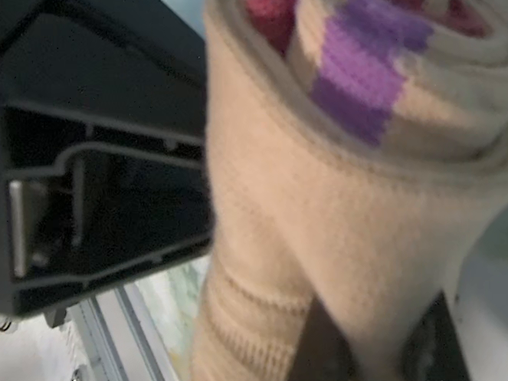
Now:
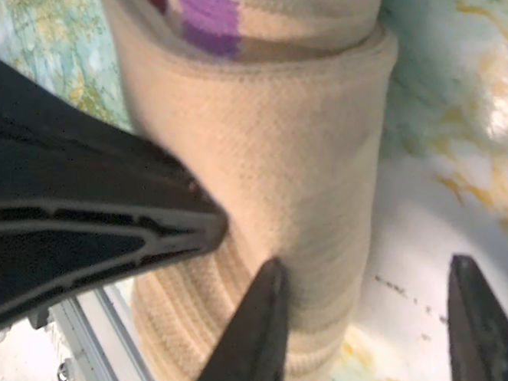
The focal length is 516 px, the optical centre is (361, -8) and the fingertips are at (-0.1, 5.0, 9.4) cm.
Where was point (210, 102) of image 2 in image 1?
[342, 199]
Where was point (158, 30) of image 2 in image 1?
[283, 83]
